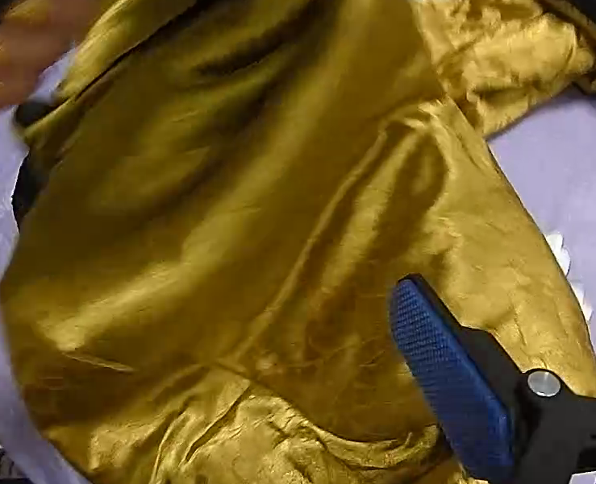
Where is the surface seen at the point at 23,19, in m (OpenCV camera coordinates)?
(-0.068, -0.054, 0.101)

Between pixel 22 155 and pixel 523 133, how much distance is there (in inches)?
17.54

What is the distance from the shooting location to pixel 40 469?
30.3 centimetres

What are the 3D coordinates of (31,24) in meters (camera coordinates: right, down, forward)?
(-0.066, -0.054, 0.103)

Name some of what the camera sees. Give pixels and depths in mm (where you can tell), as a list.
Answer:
- jacket (272, 228)
- black cuff (587, 2): 288 mm

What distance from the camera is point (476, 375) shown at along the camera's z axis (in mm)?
86

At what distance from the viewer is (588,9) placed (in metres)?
0.287

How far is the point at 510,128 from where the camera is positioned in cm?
34.7

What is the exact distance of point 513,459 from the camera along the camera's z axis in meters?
0.069

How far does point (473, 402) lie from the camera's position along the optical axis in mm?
85

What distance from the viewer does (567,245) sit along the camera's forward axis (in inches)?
12.33

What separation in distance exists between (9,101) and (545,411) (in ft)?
0.461

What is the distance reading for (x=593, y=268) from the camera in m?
0.304
